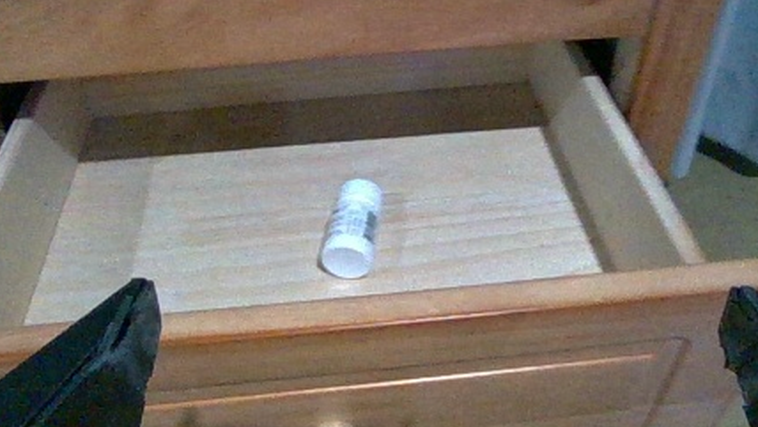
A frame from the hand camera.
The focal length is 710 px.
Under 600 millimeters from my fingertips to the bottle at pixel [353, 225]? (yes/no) yes
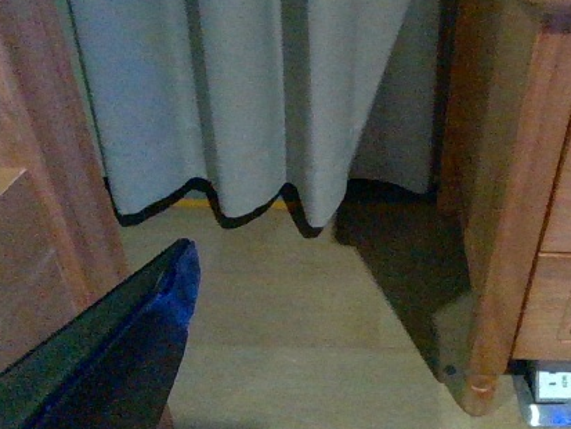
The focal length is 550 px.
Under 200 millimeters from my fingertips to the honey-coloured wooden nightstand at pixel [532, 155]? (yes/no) no
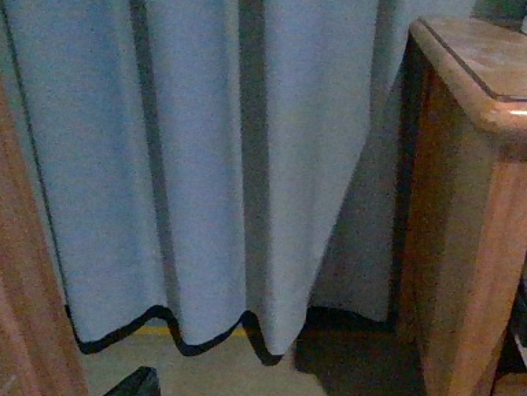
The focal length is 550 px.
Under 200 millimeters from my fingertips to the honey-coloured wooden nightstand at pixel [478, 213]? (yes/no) no
